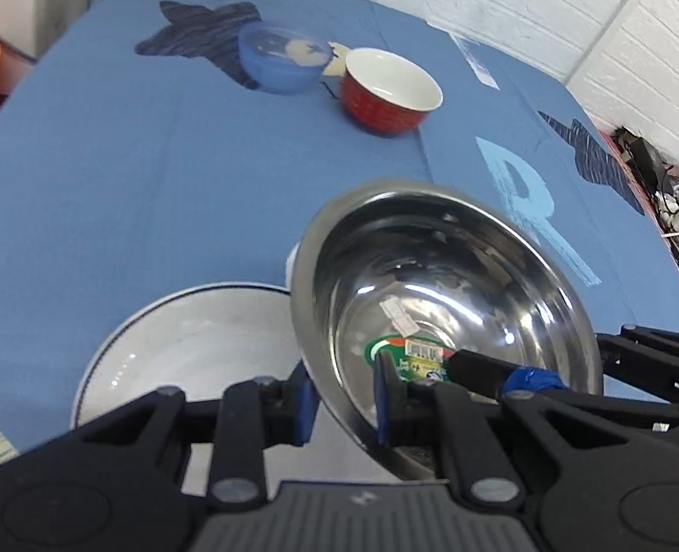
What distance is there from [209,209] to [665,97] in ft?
3.817

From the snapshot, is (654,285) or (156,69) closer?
(156,69)

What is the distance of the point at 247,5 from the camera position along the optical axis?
1.747 feet

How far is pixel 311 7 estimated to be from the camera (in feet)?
1.940

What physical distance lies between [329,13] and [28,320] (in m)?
0.597

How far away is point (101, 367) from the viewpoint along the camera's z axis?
194mm

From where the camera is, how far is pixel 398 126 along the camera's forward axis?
417mm

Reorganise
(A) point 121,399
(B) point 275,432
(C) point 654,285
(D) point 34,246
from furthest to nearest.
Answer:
(C) point 654,285 → (D) point 34,246 → (A) point 121,399 → (B) point 275,432

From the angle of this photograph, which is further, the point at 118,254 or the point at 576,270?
the point at 576,270

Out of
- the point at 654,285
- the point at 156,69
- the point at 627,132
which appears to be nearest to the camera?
the point at 156,69

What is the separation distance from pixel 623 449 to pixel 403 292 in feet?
0.510

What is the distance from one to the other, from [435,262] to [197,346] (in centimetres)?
13.5

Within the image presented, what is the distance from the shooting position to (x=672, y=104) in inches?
34.24

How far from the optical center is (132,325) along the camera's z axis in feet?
0.684

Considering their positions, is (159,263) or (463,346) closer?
(463,346)

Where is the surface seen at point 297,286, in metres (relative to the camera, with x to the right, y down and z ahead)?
(-0.014, 0.004, 0.148)

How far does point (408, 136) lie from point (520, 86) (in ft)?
1.265

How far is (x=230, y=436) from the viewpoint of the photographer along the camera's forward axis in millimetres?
78

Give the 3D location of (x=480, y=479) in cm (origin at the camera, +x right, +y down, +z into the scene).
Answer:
(2.2, 3.2, 6.2)

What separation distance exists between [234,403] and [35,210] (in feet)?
0.882

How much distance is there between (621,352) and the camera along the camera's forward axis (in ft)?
0.591

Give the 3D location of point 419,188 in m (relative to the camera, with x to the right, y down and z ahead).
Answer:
(0.036, -0.040, 0.196)

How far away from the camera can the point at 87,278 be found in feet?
0.831
